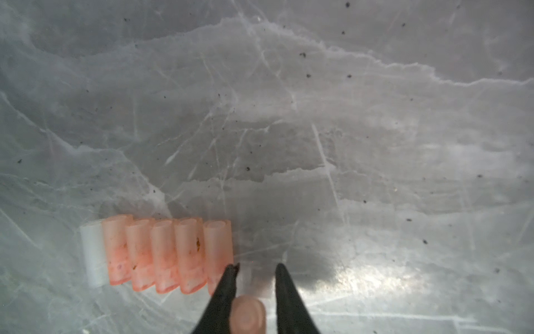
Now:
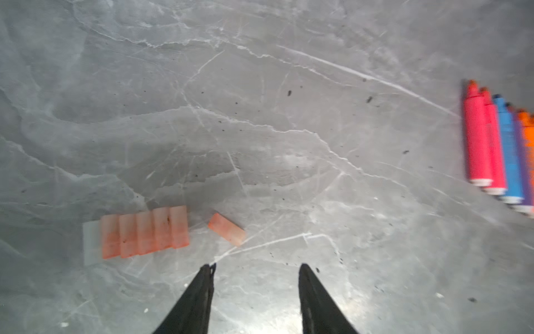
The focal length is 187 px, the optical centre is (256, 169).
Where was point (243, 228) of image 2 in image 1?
[326, 278]
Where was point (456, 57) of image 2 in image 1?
out of view
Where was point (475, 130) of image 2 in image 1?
out of view
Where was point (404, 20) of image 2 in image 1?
out of view
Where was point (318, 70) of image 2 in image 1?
out of view
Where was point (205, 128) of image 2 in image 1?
[271, 69]
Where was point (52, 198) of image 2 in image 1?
[50, 176]
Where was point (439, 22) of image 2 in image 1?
out of view
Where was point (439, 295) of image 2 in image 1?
out of view
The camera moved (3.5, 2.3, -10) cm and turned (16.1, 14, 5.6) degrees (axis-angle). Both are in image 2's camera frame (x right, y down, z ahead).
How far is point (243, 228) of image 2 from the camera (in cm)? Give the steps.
Match in image 1: (326, 278)
Lens distortion: small, but non-square pixels can throw off triangulation
Estimated depth ≈ 19.0 cm
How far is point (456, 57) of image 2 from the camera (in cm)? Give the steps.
Match in image 1: out of view, so can't triangulate
Estimated depth ≈ 24.4 cm
